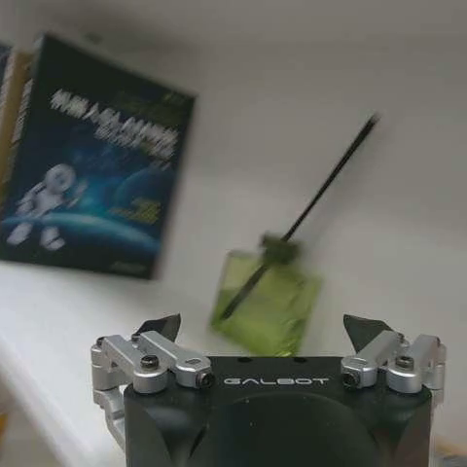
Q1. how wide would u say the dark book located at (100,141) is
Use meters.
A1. 0.184 metres

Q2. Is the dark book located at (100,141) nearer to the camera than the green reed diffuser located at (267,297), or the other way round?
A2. The green reed diffuser

